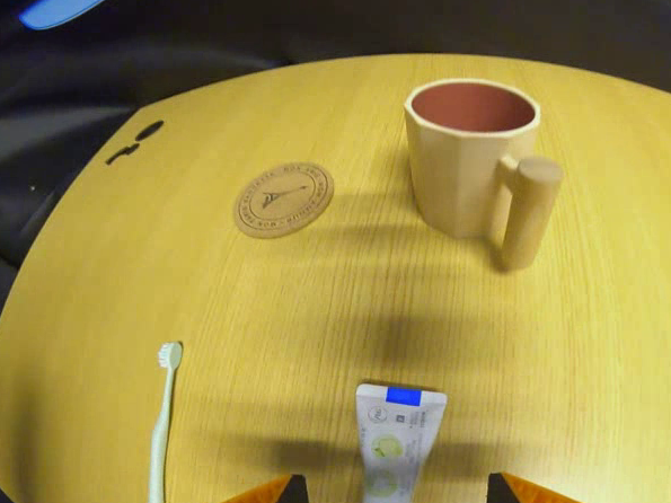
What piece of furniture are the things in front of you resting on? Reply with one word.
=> Table
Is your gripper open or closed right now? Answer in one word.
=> Open
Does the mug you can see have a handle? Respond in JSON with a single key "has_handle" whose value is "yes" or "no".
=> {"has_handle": "yes"}
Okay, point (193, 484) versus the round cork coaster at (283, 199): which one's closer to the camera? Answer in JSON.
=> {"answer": "point (193, 484)"}
